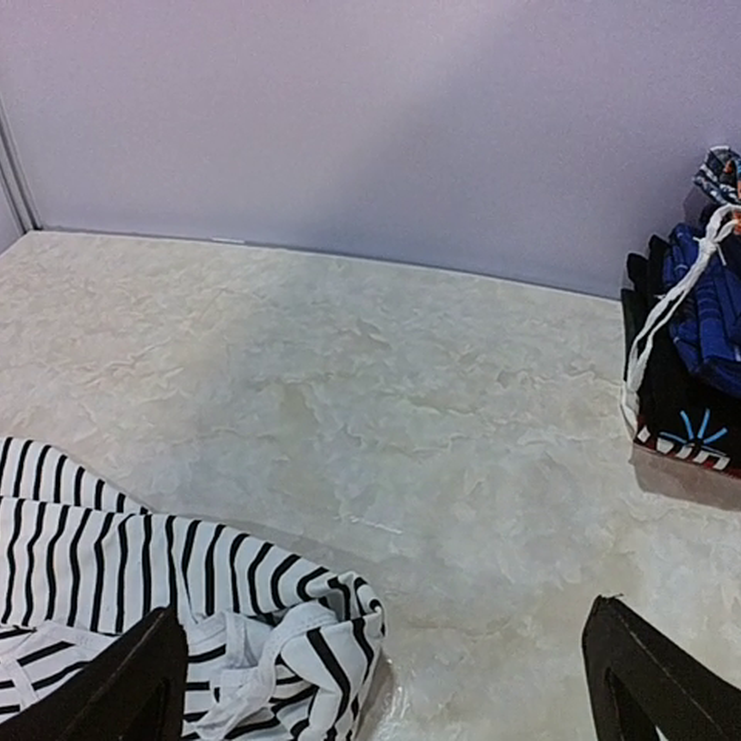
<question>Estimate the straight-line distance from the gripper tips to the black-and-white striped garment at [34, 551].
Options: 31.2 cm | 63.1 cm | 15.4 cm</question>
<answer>31.2 cm</answer>
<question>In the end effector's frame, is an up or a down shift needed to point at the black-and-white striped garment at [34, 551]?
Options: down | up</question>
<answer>down</answer>
